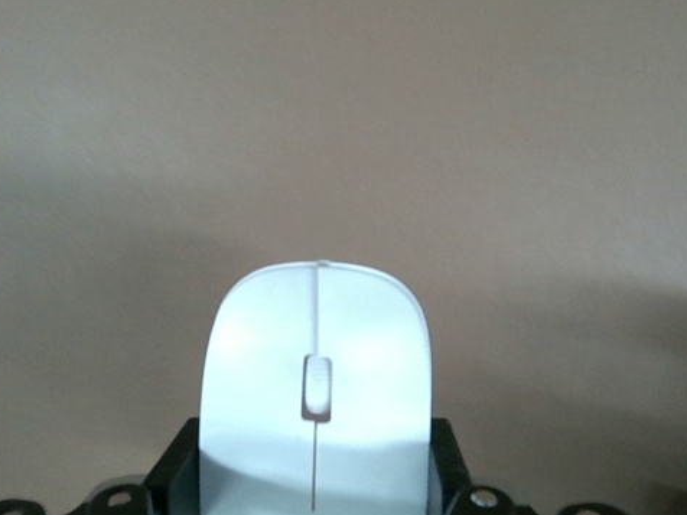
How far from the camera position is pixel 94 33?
0.27 metres

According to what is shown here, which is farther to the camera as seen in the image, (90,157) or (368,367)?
(90,157)

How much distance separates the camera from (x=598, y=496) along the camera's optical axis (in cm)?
28.2

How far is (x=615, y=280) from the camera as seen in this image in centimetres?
27.5

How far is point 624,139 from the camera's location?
0.888ft

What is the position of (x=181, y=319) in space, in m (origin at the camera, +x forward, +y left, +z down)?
(0.281, 0.081, 0.031)

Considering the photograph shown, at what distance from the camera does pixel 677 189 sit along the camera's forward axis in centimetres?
27.2

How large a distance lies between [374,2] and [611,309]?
0.19m

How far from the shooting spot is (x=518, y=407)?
28.0 centimetres

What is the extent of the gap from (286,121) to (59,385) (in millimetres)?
175

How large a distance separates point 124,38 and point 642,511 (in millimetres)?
352

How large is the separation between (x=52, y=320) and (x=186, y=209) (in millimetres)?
89

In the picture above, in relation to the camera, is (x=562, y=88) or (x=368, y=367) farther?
(x=562, y=88)

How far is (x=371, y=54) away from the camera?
0.27m

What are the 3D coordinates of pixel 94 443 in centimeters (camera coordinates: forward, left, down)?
(28.5, 12.7, 9.5)

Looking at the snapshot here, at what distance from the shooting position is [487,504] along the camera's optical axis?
4.43 inches

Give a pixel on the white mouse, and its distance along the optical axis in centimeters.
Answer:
(316, 335), 13.2 centimeters
